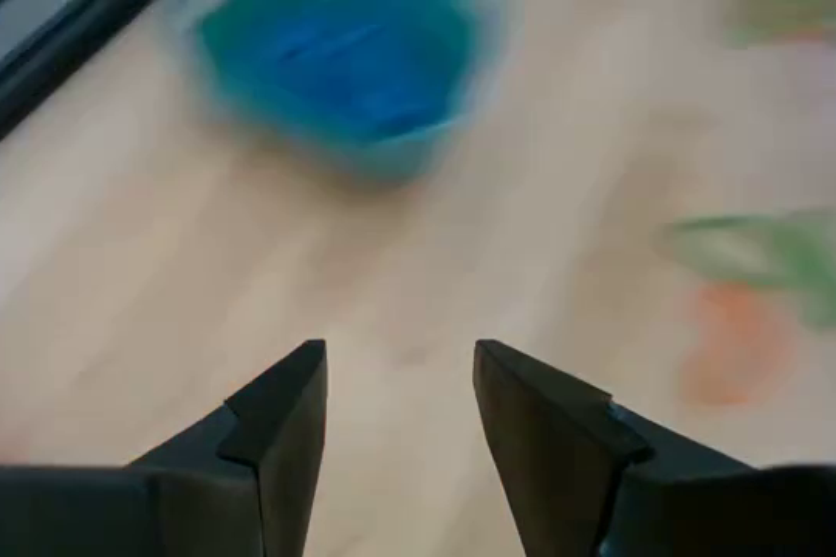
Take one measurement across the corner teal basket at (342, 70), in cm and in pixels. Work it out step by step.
Real size: about 12.4 cm
Edges: (217, 89), (462, 89)
Apparent size = 462 - 217 = 245 px
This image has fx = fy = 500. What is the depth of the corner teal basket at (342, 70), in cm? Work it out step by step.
Distance from the camera = focal length * real size / apparent size = 500 * 12.4 / 245 = 25.3 cm
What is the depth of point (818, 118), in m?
0.33
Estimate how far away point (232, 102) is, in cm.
25.6
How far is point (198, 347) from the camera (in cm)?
23.9
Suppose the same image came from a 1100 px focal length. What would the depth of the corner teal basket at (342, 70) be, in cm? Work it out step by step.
Distance from the camera = focal length * real size / apparent size = 1100 * 12.4 / 245 = 55.7 cm
